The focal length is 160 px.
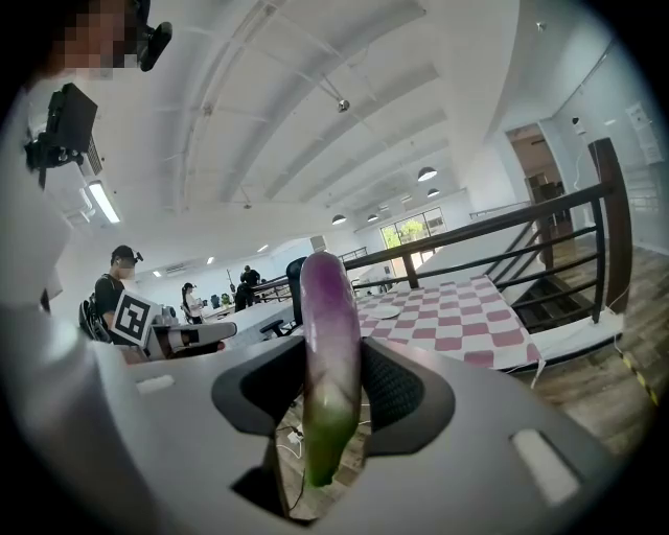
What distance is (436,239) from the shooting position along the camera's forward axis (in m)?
0.891

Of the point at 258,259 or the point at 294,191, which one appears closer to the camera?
the point at 294,191

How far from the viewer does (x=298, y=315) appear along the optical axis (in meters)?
1.528

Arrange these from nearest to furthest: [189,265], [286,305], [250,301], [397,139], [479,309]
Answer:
[479,309]
[286,305]
[250,301]
[397,139]
[189,265]

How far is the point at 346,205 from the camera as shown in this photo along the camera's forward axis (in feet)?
22.434

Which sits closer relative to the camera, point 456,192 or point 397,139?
point 397,139

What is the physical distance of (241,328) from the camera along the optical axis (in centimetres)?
129.8

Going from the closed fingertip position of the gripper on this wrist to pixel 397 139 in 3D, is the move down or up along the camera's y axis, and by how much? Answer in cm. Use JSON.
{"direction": "up", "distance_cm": 346.6}

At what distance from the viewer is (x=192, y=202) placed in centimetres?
331.1

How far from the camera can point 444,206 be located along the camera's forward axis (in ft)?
16.390

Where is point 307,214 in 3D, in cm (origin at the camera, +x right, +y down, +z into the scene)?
(-101.2, -189.7, 591.6)

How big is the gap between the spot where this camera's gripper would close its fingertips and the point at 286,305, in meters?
1.696

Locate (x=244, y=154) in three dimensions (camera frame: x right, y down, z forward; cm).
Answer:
(-195.4, -238.7, 276.7)

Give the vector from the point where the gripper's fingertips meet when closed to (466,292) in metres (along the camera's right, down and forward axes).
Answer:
(0.654, 0.085, 0.530)

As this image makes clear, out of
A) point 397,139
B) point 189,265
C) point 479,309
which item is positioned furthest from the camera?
point 189,265

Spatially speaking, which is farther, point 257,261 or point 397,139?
point 257,261

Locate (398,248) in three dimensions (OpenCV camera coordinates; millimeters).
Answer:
(451, -110, 1058)

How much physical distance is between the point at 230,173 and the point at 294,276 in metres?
3.518

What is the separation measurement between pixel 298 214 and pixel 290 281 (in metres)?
4.652

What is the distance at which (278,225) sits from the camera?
5274 mm

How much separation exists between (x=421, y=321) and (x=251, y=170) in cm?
451.4

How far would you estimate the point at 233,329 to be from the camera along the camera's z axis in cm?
22.9

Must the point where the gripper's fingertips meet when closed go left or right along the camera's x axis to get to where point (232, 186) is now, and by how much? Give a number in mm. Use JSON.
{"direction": "left", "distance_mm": 2742}

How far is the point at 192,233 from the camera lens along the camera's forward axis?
3645 mm

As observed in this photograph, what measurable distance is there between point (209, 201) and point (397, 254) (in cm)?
507.1

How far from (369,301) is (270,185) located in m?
4.743

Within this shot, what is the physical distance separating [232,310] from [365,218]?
19.804ft
